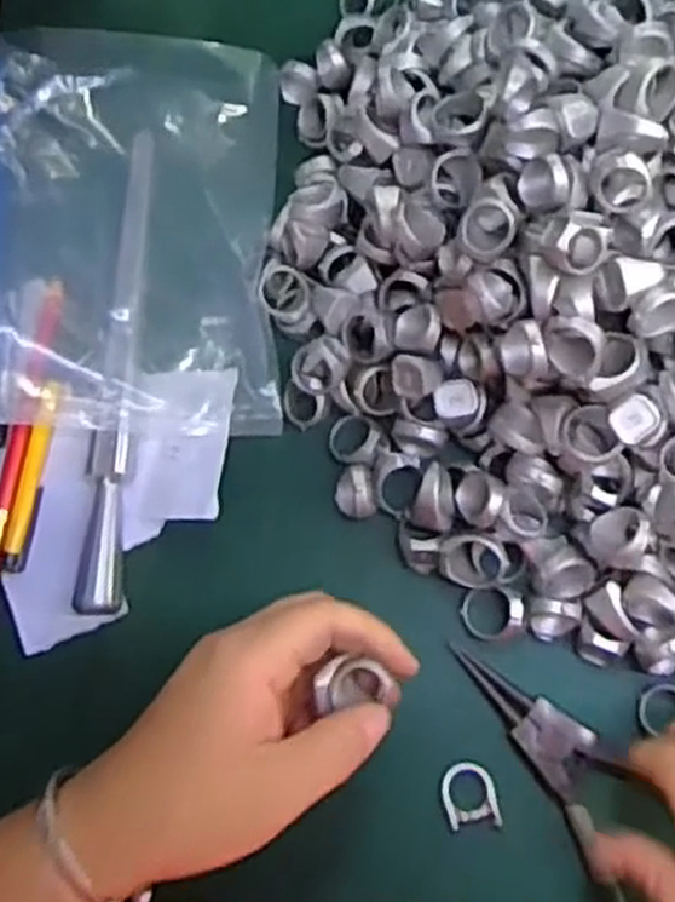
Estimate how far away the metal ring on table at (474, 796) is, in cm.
40.7
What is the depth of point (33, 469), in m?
0.449
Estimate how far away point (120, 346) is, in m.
0.450
